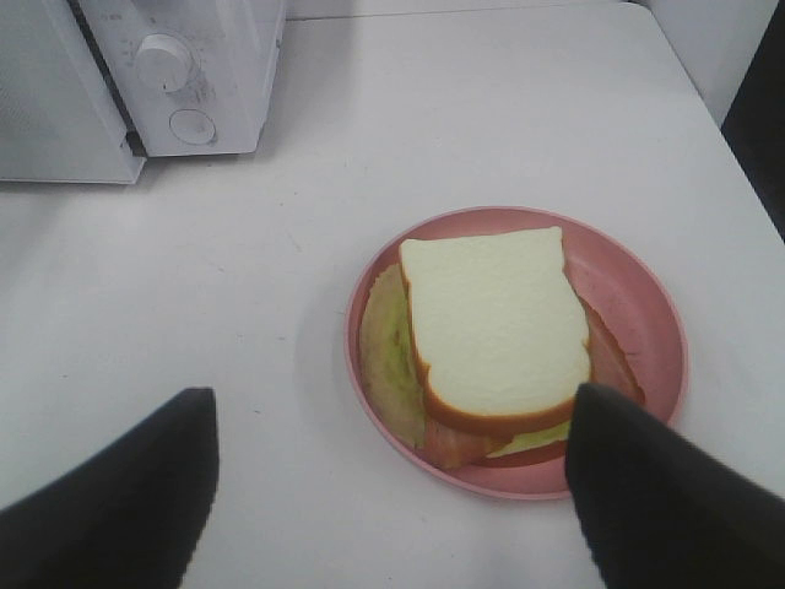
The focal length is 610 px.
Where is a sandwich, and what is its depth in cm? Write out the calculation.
Location: (481, 342)
Edge pixels: (426, 240), (537, 460)
Size in pixels = √((537 − 426)² + (460 − 240)²) = 246 px
Physical size ≈ 15.1 cm
Distance = focal length × physical size ÷ size in pixels = 610 × 15.1 ÷ 246 = 37.4 cm
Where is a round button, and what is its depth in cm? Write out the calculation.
Location: (164, 61)
Edge pixels: (155, 89), (171, 37)
Size in pixels = √((171 − 155)² + (89 − 37)²) = 54 px
Physical size ≈ 3.9 cm
Distance = focal length × physical size ÷ size in pixels = 610 × 3.9 ÷ 54 = 44.1 cm
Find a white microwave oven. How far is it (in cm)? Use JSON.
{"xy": [113, 85], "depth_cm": 47.7}
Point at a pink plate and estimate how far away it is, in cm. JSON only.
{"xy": [606, 275], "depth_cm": 42.6}
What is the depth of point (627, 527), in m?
0.097
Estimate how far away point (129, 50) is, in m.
0.444
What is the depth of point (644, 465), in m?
0.091
